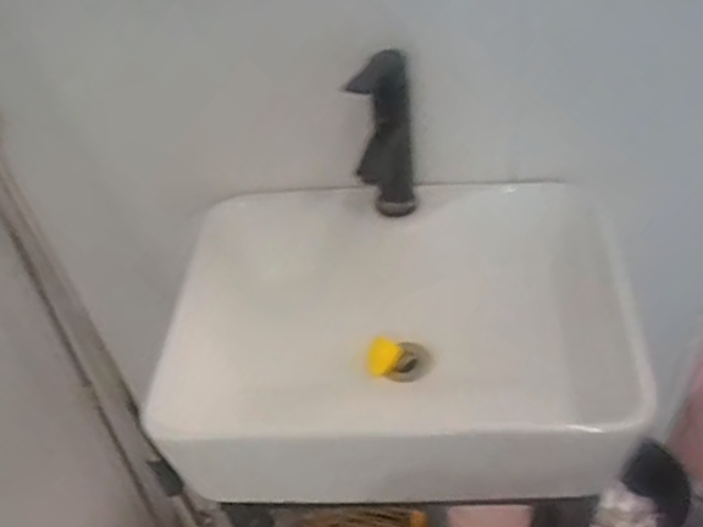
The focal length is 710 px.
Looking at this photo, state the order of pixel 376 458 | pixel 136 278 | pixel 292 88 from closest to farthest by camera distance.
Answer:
1. pixel 376 458
2. pixel 292 88
3. pixel 136 278

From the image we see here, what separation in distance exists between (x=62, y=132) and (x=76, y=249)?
0.17 m

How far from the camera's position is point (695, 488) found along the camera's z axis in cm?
113.8

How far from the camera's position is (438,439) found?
65.4 cm

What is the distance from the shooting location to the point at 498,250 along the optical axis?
87.7cm

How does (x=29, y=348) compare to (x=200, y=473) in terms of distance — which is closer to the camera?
(x=200, y=473)

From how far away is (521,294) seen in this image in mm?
847

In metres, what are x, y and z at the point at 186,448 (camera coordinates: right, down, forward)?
(-0.160, 0.184, 0.693)

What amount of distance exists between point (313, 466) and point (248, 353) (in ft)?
0.72

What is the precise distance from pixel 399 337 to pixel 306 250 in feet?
0.52

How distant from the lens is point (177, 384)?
0.84m

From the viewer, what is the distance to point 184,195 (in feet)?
3.49

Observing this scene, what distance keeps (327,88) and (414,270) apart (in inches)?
10.63

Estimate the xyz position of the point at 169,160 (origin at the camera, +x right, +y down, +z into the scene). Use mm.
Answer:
(-250, -137, 1031)

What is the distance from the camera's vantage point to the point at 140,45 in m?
0.92

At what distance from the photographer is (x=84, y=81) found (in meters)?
0.93

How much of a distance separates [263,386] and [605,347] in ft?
1.35

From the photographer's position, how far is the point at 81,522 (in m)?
1.23

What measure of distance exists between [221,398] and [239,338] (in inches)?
3.02

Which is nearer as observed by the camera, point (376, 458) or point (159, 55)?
point (376, 458)

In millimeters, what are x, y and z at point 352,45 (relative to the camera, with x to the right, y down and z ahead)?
(4, -263, 910)

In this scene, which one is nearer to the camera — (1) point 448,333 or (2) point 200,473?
(2) point 200,473

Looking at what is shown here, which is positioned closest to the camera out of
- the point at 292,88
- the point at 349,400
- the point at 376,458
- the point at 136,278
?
the point at 376,458
